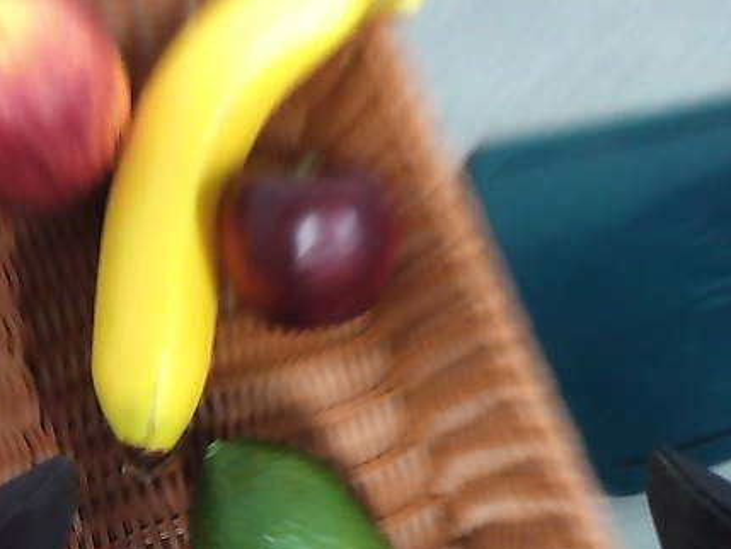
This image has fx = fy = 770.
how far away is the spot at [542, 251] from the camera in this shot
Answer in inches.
13.6 in
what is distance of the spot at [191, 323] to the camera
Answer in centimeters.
27.0 cm
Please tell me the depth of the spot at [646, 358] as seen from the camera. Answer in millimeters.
337 mm
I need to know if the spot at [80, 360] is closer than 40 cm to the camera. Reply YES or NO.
YES
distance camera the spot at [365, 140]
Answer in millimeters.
301 mm
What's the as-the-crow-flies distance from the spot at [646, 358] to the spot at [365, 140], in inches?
6.1 in
